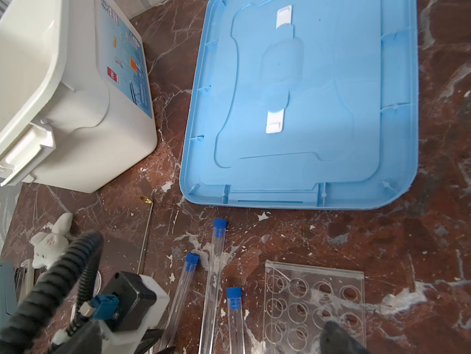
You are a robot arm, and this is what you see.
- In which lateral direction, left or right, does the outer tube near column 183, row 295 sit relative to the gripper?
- From what I can see, left.
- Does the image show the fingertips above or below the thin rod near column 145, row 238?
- The fingertips appear below the thin rod near column 145, row 238 in the image.
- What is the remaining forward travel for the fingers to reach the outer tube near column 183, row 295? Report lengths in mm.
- 145 mm forward.
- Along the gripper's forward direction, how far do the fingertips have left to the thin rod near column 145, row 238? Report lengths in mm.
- 220 mm ahead.
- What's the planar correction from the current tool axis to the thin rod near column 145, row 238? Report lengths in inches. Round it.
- In gripper coordinates, pointing the fingers straight at the thin rod near column 145, row 238 calls for a shift of 4 in to the left and 4 in down.
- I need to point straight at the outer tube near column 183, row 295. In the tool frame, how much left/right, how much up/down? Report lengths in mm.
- It's 28 mm to the left and 140 mm down in the gripper's frame.
